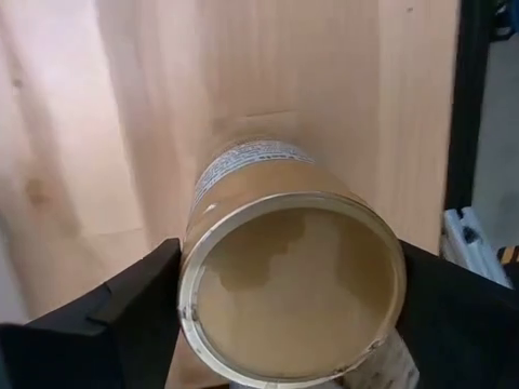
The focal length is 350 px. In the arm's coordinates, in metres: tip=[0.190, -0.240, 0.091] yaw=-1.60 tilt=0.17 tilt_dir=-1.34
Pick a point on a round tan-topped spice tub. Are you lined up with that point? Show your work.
Round tan-topped spice tub: at (293, 281)
Going straight down, the gripper lands at: (281, 259)
Error right in the picture ≈ -0.004 m
Error up in the picture ≈ 0.007 m, after correcting for the viewing angle (in raw pixels, the point is below the landing spot)
Picture right, in the arm's axes = (cos(yaw), sin(yaw)) = (cos(-1.60), sin(-1.60)) = (-0.029, -1.000)
Picture up, in the arm's axes = (-sin(yaw), cos(yaw)) = (1.000, -0.029)
Move = error right × picture right + error up × picture up = -0.004 × (-0.029, -1.000) + 0.007 × (1.000, -0.029) = (0.007, 0.004) m
Target = tip + move = (0.190, -0.240) + (0.007, 0.004) = (0.197, -0.236) m
Distance to move = √(0.007² + 0.004²) = 0.008 m
Lined up (within 0.02 m)? 0.008 < 0.02, so yes
